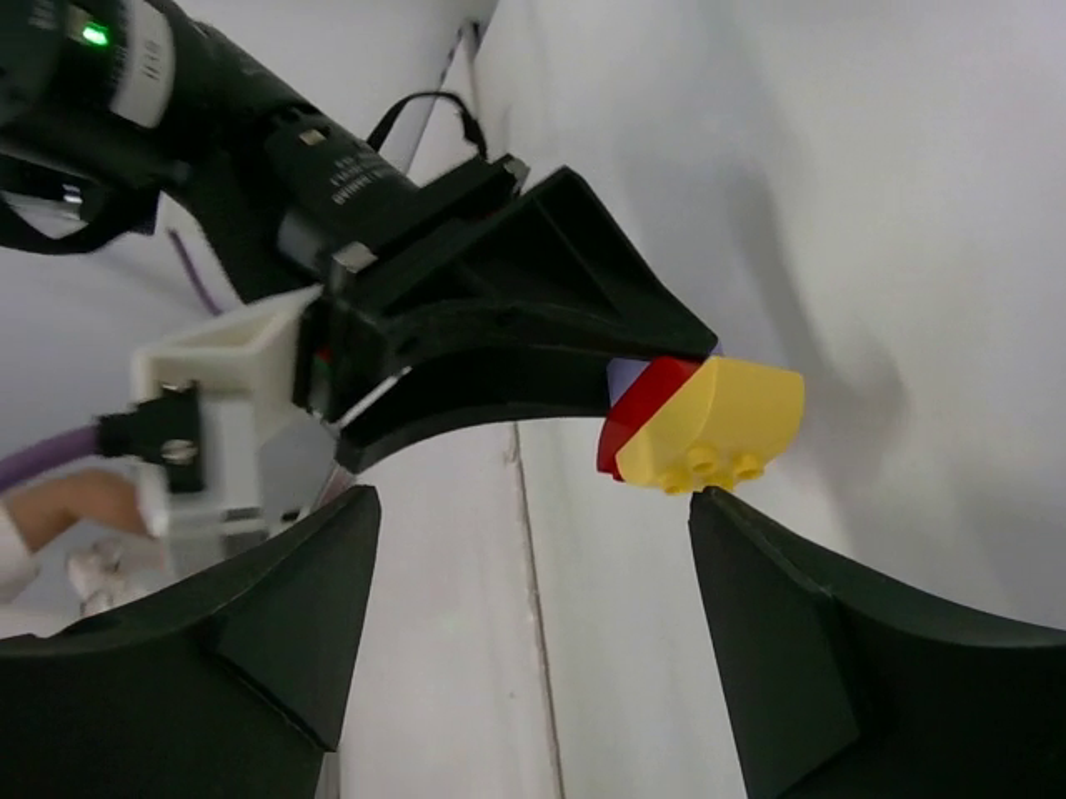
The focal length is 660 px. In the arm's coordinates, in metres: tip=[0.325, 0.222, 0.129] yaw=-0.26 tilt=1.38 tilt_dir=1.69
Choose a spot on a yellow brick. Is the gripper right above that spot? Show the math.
Yellow brick: pixel (733, 416)
Spot straight below the gripper: (922, 529)
Gap right in the picture ~ 0.001 m
Gap up in the picture ~ 0.028 m
Picture right, in the arm's axes = (cos(yaw), sin(yaw)) = (cos(-0.26), sin(-0.26)) = (0.966, -0.257)
Picture up, in the arm's axes = (-sin(yaw), cos(yaw)) = (0.257, 0.966)
Move = gap right * picture right + gap up * picture up = 0.001 * (0.966, -0.257) + 0.028 * (0.257, 0.966) = (0.008, 0.027) m
New position = tip + move = (0.325, 0.222) + (0.008, 0.027) = (0.333, 0.249) m
Length of the move = sqrt(0.008**2 + 0.027**2) = 0.028 m
Lined up (within 0.02 m)? 0.028 >= 0.02, so no
